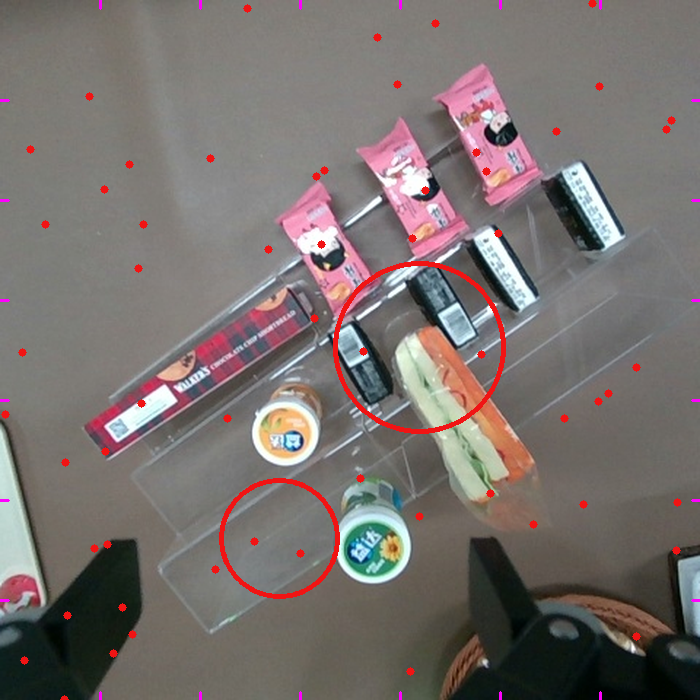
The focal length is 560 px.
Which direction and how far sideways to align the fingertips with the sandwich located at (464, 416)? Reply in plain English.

Roughly 0.096 m right for the sandwich located at (464, 416).

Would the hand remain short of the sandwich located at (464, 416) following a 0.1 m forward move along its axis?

yes

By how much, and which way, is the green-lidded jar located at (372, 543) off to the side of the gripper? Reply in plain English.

It's 0.029 m right.

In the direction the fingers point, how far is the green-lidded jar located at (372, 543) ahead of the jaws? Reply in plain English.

Estimated 0.241 m.

